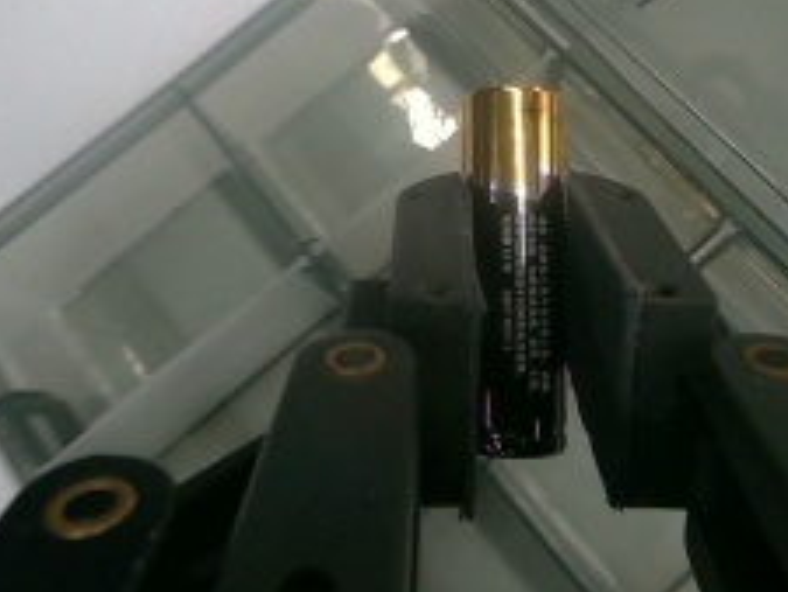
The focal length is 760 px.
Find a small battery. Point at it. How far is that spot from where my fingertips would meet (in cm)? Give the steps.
Where the fingertips would meet: pixel (503, 250), depth ≈ 11.2 cm
Small battery: pixel (513, 138), depth ≈ 10.1 cm
Ahead = object depth - fingertip depth = 10.1 - 11.2 = -1.1 cm
Right of the fingertips ≈ 0.0 cm
Down from the fingertips ≈ -1.5 cm
Total distance = √(ahead² + right² + down²) = √((-1.1)² + 0.0² + (-1.5)²) = 1.9 cm
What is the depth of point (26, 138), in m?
0.20
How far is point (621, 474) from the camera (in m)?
0.08
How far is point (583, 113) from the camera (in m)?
0.19
